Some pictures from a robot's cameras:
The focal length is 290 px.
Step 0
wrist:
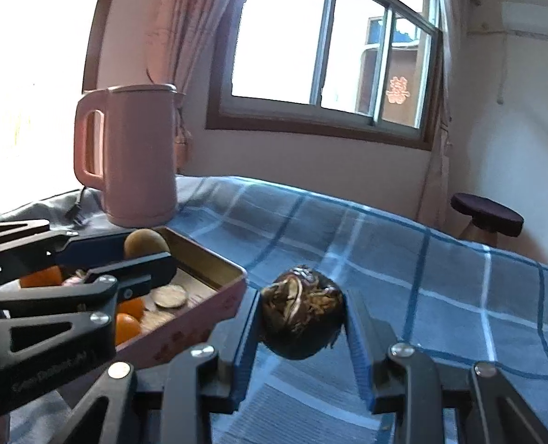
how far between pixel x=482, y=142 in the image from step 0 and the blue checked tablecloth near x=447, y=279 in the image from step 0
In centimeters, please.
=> 236.8 centimeters
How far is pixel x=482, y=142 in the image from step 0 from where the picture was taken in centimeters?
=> 192.1 centimeters
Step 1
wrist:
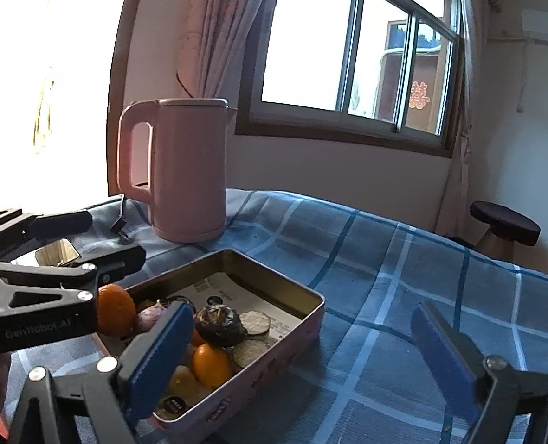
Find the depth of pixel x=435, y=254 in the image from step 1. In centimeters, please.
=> 39.3 centimeters
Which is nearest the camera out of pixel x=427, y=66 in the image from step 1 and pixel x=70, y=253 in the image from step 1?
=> Pixel x=70, y=253 in the image from step 1
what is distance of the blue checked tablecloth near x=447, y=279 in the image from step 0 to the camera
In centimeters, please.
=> 32.7 centimeters
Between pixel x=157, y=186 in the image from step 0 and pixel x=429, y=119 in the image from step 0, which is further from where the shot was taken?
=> Pixel x=429, y=119 in the image from step 0
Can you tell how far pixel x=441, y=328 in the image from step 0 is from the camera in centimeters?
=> 26.0 centimeters
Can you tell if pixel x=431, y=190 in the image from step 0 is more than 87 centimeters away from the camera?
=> Yes
